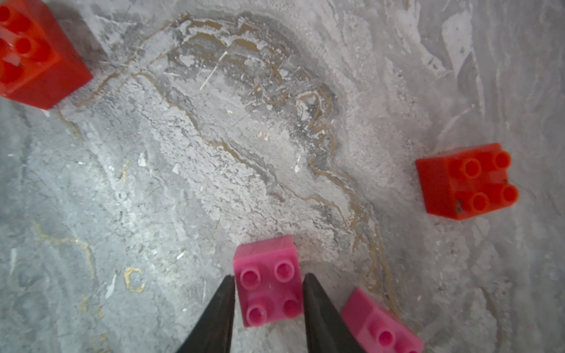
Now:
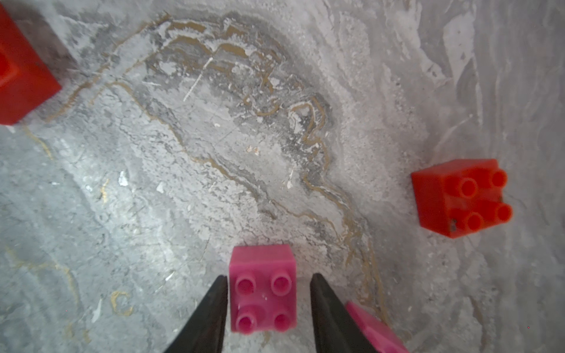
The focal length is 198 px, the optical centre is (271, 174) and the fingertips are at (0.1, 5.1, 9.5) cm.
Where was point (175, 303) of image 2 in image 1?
[185, 282]
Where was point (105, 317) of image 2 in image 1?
[118, 293]
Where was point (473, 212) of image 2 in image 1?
[478, 192]
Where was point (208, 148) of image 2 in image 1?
[221, 133]
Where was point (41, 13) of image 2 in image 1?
[80, 14]
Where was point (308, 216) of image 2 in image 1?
[315, 200]
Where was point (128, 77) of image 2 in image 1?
[151, 68]
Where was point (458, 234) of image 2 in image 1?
[465, 216]
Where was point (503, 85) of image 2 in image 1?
[503, 77]
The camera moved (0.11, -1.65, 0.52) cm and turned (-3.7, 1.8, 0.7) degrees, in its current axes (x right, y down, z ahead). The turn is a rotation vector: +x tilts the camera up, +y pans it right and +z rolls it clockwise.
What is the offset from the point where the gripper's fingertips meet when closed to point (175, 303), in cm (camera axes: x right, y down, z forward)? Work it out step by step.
Same point in image 1: (185, 282)
Lens distortion: small
Corrected for the turn = (185, 282) rotated by (3.7, -1.8, -0.7) degrees = (182, 268)
Shift in y = 268 - 303 = -35 px
Pixels from centre = 268 - 174 = 94 px
Depth = (focal length · move down - pixels from centre · move ahead) / shift = (198 · (-1.65) - 94 · 0.52) / (-35) = (-326.7 - 48.88) / (-35) = -375.58 / (-35) = 10.7 cm
Right of the camera ≈ -5.2 cm
Down from the camera ≈ 6.5 cm
From the fingertips = (right, down, depth) - fingertips = (-5.2, 6.5, 10.7) - (0.1, 5.1, 9.5) = (-5.3, 1.4, 1.2) cm
Would the fingertips close on that exact spot? no
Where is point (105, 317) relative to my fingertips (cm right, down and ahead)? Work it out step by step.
Same point in image 1: (118, 293)
Lens distortion: small
Corrected for the turn = (118, 293) rotated by (3.7, -1.8, -0.7) degrees = (115, 281)
Shift in y = 281 - 317 = -36 px
Pixels from centre = 281 - 174 = 107 px
Depth = (focal length · move down - pixels from centre · move ahead) / shift = (198 · (-1.65) - 107 · 0.52) / (-36) = (-326.7 - 55.64) / (-36) = -382.34 / (-36) = 10.6 cm
Right of the camera ≈ -8.9 cm
Down from the camera ≈ 7.2 cm
From the fingertips = (right, down, depth) - fingertips = (-8.9, 7.2, 10.6) - (0.1, 5.1, 9.5) = (-9.0, 2.1, 1.1) cm
Would the fingertips close on that exact spot? no
